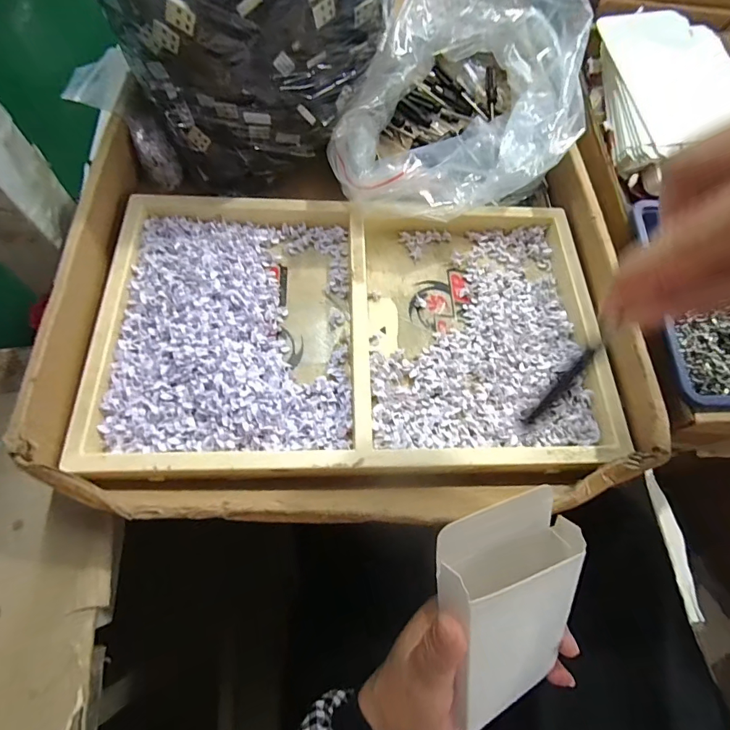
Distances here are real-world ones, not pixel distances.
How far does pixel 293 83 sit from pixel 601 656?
489 millimetres

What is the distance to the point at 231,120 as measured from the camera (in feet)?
0.898

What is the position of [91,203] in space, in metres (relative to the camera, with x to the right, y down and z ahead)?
(-0.168, -0.099, 0.252)

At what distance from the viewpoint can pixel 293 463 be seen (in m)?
0.229

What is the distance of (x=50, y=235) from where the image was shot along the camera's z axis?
0.775 feet

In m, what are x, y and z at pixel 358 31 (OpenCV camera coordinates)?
(-0.004, -0.203, 0.249)

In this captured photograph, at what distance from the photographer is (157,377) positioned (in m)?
0.246

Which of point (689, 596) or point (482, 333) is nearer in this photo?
point (482, 333)

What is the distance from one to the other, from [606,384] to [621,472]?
5.8cm

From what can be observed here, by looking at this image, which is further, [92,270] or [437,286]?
[437,286]

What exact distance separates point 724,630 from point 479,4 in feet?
3.159

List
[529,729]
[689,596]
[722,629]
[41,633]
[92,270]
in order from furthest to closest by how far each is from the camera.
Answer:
[722,629] > [689,596] > [529,729] > [92,270] > [41,633]

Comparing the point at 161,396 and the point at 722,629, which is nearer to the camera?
the point at 161,396

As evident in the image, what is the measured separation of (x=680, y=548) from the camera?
61.2 cm

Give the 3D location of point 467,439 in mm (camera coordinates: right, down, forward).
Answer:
(63, 46, 253)

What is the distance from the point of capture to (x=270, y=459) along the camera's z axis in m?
0.229

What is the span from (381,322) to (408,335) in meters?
0.021

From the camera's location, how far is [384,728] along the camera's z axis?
230mm

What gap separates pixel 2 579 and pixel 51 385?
0.111m

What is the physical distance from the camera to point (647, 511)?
2.014 ft

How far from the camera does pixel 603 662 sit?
33.6 cm

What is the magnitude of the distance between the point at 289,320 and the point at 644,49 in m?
0.384

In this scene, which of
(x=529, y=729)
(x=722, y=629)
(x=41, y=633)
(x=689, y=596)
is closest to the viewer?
(x=41, y=633)
